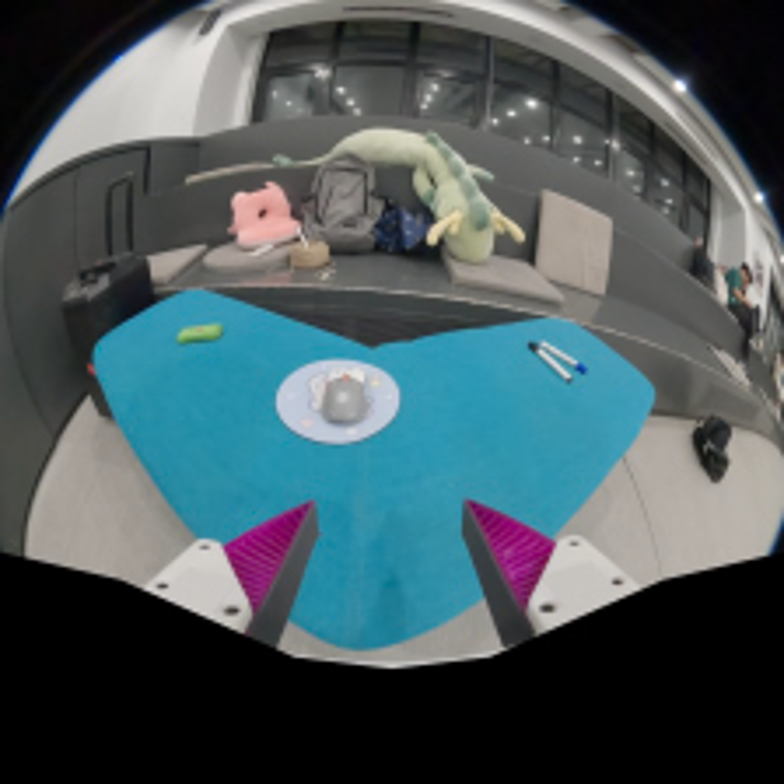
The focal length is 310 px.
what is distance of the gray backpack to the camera about 42.4 inches
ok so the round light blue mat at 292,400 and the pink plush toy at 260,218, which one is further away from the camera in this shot the pink plush toy
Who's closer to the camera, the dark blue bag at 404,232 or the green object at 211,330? the green object
